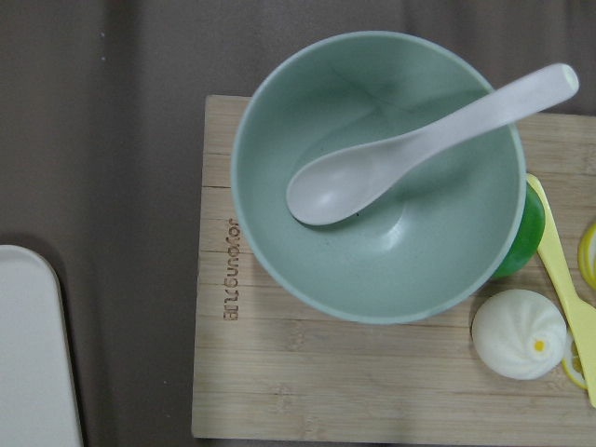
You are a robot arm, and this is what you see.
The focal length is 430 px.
> Compared with pixel x=385, y=413, is the green bowl at x=410, y=247 farther from the camera?
no
> Depth estimate for pixel x=101, y=65, please. Reply in plain English.
The distance between the camera and pixel x=101, y=65 comes out to 30.8 cm.
> Depth estimate for pixel x=192, y=325, please. Reply in plain English.
Pixel x=192, y=325 lies at roughly 31.2 cm from the camera.
> checking depth order, pixel x=319, y=217 or pixel x=61, y=271 nearer the camera? Reply in plain English.
Between pixel x=319, y=217 and pixel x=61, y=271, the one closer to the camera is pixel x=319, y=217.
> depth of pixel x=137, y=406
Reply in plain English.
The distance between the camera and pixel x=137, y=406 comes out to 31.1 cm.
> Pixel x=521, y=315: more than 15 cm from the lens or not?
yes
